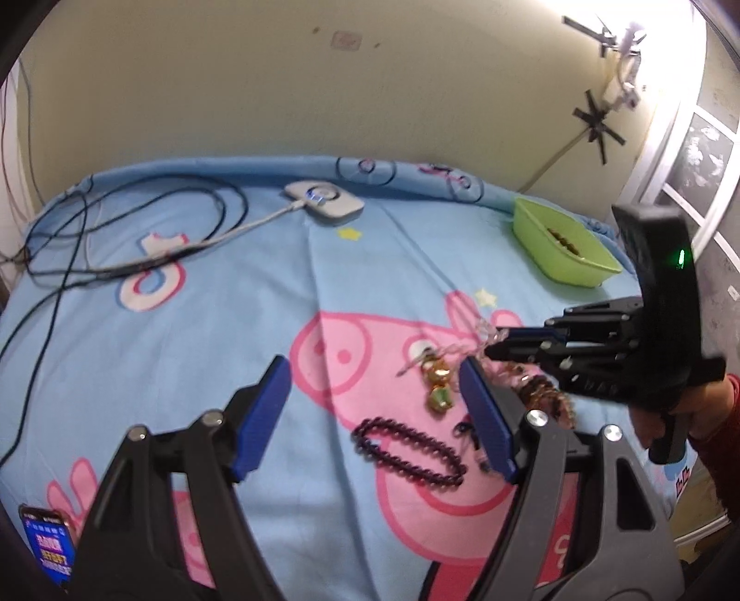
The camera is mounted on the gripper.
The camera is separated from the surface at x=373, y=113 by 12.7 inches.
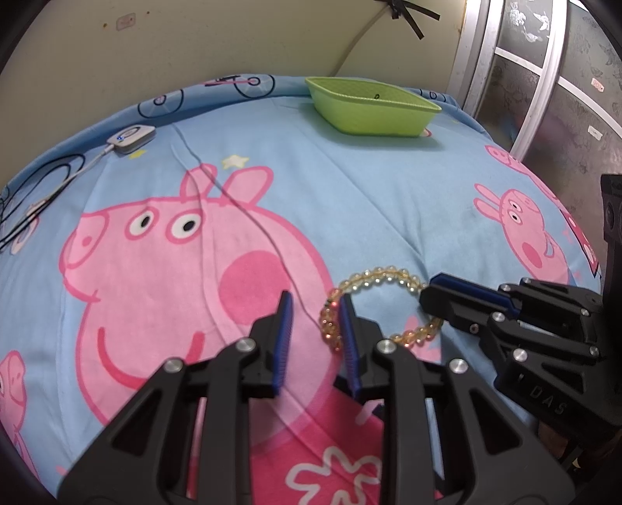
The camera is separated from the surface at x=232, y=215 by 6.6 inches.
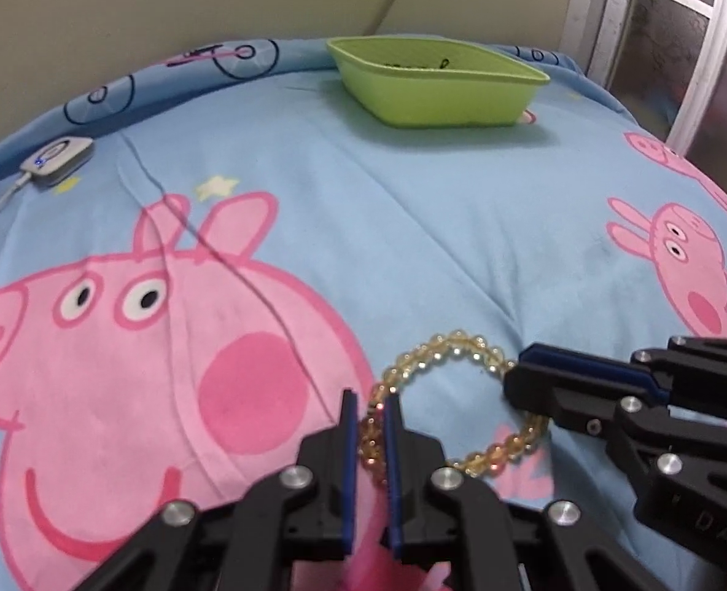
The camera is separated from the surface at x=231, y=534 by 2.3 inches.
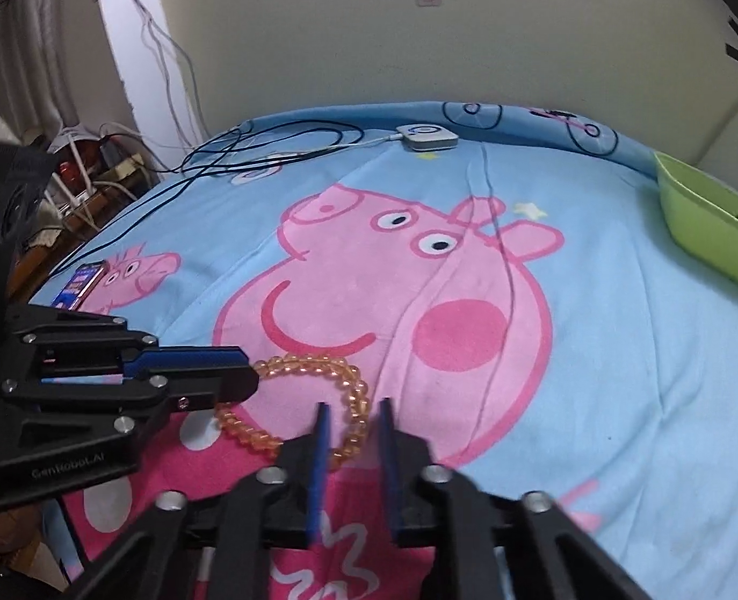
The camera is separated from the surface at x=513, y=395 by 4.8 inches.
